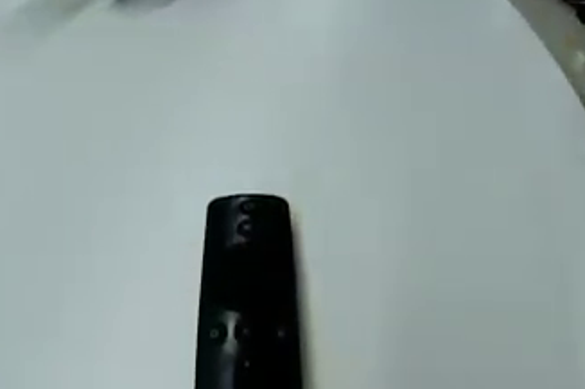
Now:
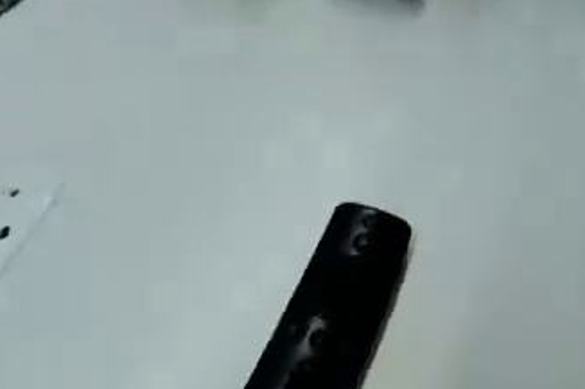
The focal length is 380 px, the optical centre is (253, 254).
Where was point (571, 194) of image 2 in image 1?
[291, 107]
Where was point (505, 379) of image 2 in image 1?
[179, 277]
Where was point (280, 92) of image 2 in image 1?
[38, 100]
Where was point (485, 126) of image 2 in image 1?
[203, 76]
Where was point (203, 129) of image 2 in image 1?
out of view
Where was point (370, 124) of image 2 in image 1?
[95, 104]
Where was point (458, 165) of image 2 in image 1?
[162, 114]
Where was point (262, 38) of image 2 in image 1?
[41, 60]
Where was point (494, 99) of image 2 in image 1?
[224, 52]
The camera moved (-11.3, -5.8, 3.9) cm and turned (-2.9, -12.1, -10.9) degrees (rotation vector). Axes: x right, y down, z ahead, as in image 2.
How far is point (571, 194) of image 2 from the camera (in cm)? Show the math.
In image 1: (291, 107)
Lens distortion: too large to triangulate
Depth ≈ 17.9 cm
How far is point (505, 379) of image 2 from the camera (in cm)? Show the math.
In image 1: (179, 277)
Lens distortion: too large to triangulate
Depth ≈ 13.9 cm
